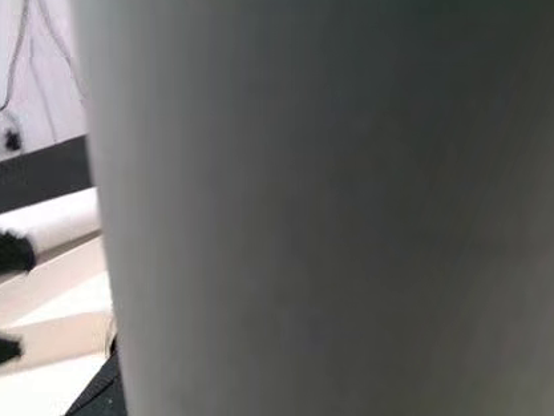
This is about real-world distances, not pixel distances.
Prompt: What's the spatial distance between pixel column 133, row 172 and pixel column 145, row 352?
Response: approx. 1.9 centimetres

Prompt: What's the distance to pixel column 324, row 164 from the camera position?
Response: approx. 4.2 centimetres

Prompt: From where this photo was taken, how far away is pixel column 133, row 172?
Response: approx. 4.7 centimetres

